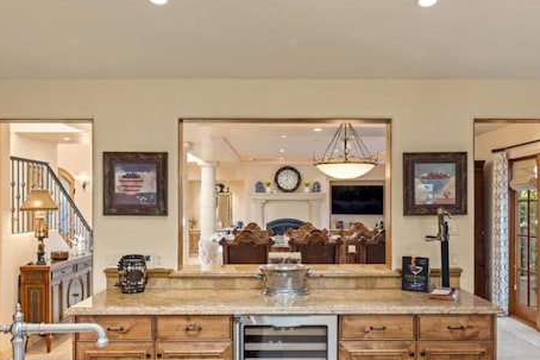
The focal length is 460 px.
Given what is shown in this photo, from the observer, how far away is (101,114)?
3.53 metres

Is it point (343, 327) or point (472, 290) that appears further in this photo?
point (472, 290)

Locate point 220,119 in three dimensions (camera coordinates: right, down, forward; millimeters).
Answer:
(-374, -459, 3541)

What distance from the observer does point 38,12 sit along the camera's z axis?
2.83m

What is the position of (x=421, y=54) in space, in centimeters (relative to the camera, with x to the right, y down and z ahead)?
(104, -86, 314)

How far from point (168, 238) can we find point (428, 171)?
79.8 inches

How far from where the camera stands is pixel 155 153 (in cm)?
348

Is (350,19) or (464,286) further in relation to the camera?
(464,286)

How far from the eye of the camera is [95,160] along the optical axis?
350 cm

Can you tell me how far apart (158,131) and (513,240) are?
16.4ft

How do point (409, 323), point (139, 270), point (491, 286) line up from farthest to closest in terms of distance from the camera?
point (491, 286) → point (139, 270) → point (409, 323)

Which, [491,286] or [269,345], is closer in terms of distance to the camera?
[269,345]

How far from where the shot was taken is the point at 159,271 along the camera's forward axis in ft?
11.2

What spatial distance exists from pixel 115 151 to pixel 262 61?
4.21 ft

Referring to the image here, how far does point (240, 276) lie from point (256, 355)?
0.75m

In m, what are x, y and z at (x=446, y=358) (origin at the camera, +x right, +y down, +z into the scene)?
(1.07, 1.08, 2.69)

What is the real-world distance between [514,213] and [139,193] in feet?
16.5

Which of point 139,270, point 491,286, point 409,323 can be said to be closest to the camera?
point 409,323

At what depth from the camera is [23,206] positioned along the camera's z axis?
4.70 meters

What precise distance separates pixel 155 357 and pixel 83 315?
495mm

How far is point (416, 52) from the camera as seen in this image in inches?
123

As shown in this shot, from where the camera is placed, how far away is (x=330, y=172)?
21.0ft

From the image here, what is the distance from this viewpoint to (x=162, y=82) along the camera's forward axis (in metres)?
3.53
